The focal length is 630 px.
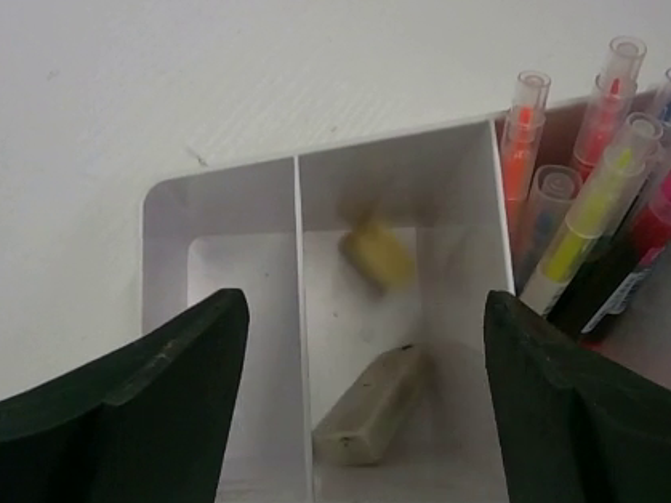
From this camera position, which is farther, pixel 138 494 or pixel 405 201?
pixel 405 201

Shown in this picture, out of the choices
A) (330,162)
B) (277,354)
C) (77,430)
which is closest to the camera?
(77,430)

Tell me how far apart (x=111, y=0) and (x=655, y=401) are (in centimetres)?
27.3

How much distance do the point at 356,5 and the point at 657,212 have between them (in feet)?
0.627

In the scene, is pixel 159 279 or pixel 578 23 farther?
pixel 578 23

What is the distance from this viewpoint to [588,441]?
0.242 ft

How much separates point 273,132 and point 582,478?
0.214 metres

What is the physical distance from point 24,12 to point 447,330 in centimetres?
22.1

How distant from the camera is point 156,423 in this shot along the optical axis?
99 millimetres

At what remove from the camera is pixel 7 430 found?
7.3 cm

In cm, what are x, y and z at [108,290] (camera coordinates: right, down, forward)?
(-8.8, 1.5, 25.1)

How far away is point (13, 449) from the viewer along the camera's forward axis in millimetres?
63

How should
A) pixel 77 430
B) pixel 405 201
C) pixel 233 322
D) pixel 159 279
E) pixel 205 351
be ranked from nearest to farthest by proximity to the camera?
pixel 77 430 → pixel 205 351 → pixel 233 322 → pixel 159 279 → pixel 405 201

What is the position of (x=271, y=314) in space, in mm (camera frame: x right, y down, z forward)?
(-25, 25, 249)

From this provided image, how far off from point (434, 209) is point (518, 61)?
0.099 meters

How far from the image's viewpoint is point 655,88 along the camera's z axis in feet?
0.443

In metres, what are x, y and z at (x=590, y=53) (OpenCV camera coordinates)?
(0.120, -0.093, 0.284)

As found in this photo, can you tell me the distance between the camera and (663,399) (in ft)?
0.260

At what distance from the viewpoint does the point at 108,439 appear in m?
0.083

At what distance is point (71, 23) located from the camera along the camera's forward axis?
272mm

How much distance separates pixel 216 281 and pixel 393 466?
0.319ft

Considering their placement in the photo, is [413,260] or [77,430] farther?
[413,260]

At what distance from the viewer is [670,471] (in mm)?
52
